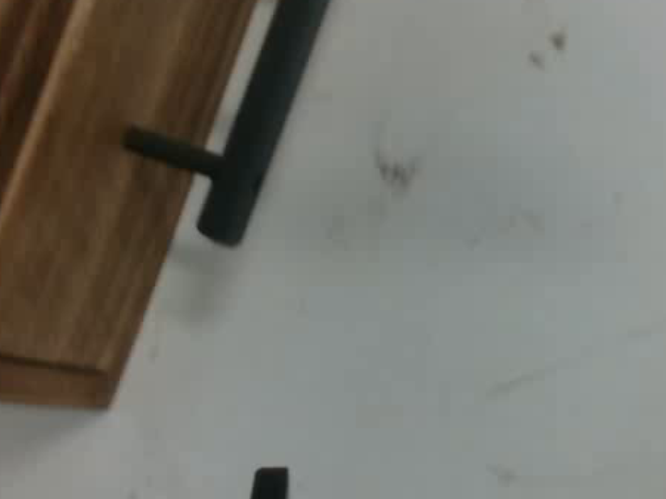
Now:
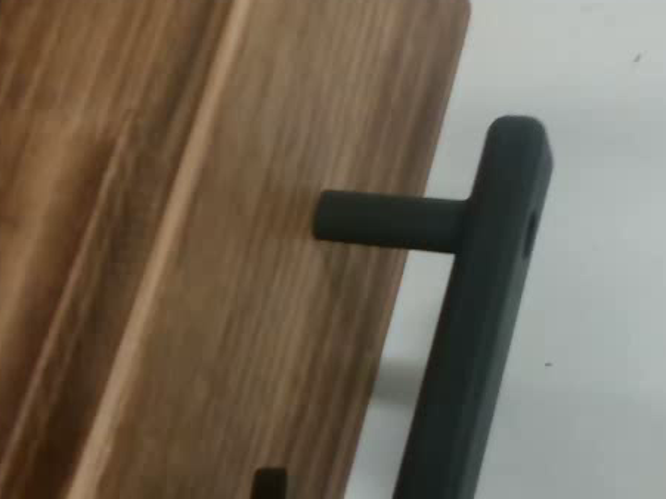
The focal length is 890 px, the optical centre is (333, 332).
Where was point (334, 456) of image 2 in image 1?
[227, 38]
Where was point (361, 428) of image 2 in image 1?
[246, 27]
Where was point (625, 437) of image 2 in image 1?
[413, 43]
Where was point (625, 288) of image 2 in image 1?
out of view
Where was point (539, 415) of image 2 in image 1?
[364, 27]
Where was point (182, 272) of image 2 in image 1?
out of view
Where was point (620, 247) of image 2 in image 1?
out of view
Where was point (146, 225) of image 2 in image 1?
out of view
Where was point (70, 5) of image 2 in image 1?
out of view
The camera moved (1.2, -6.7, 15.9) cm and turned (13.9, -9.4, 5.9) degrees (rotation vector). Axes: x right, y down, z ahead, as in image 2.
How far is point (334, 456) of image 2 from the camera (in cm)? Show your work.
Same point in image 1: (227, 38)
Lens distortion: small
Corrected for the turn = (227, 38) rotated by (-13.9, 9.4, -5.9) degrees = (358, 270)
Shift in y = 270 - 456 = -186 px
Pixels from centre = 270 - 332 = -62 px
Depth = (focal length * move down - pixels from centre * move ahead) / shift = (890 * (-6.7) - (-62) * 15.9) / (-186) = (-5963 - (-985.8)) / (-186) = -4977.2 / (-186) = 26.8 cm
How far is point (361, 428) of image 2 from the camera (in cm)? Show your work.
Same point in image 1: (246, 27)
Lens distortion: small
Corrected for the turn = (246, 27) rotated by (-13.9, 9.4, -5.9) degrees = (375, 257)
Shift in y = 257 - 428 = -171 px
Pixels from centre = 257 - 332 = -75 px
Depth = (focal length * move down - pixels from centre * move ahead) / shift = (890 * (-6.7) - (-75) * 15.9) / (-171) = (-5963 - (-1192.5)) / (-171) = -4770.5 / (-171) = 27.9 cm
